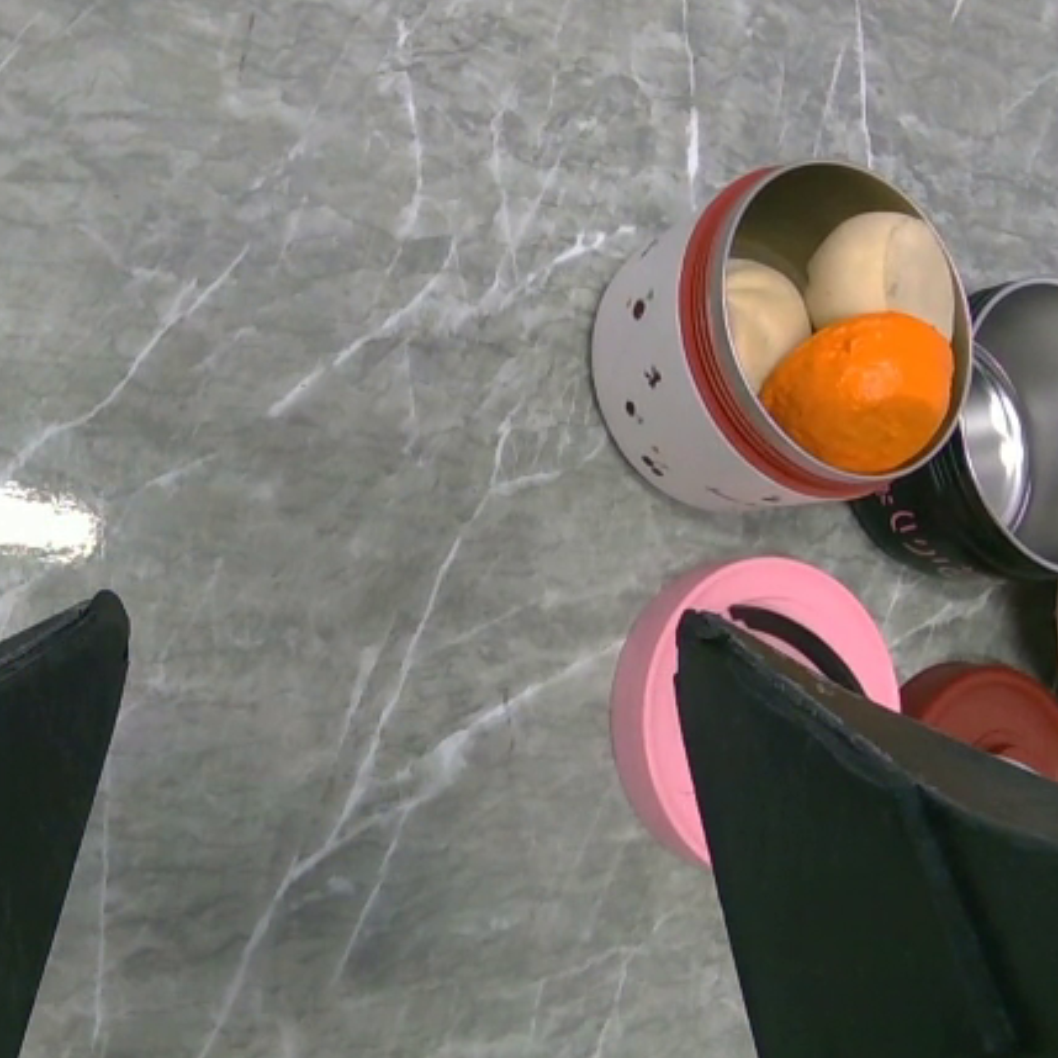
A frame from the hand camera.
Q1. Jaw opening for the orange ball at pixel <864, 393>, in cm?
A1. Roughly 5.3 cm.

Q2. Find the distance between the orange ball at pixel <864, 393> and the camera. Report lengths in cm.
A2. Looks like 29.7 cm.

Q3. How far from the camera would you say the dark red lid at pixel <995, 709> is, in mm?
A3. Approximately 409 mm.

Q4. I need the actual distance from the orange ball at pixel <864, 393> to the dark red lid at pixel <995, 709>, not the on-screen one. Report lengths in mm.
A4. roughly 196 mm

